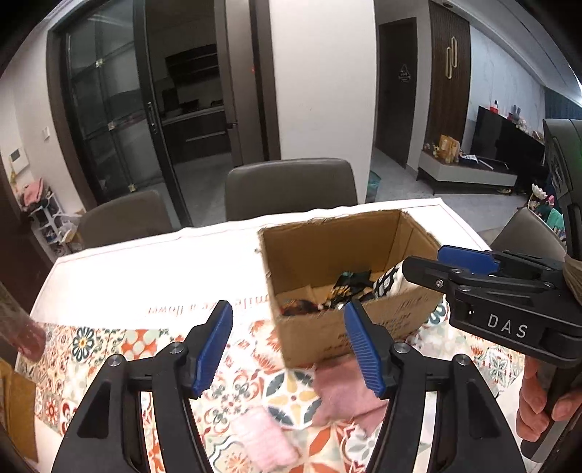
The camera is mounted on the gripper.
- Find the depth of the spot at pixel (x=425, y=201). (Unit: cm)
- It's roughly 61.1 cm from the lens.
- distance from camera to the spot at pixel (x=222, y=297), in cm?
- Close to 40.3 cm.
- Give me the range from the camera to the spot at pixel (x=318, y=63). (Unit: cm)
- Roughly 89.0 cm.
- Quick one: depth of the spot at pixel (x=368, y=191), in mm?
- Approximately 1760 mm.
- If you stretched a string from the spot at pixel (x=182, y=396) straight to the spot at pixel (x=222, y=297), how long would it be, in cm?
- They're about 36.4 cm apart.
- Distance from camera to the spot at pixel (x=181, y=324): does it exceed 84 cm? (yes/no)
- no
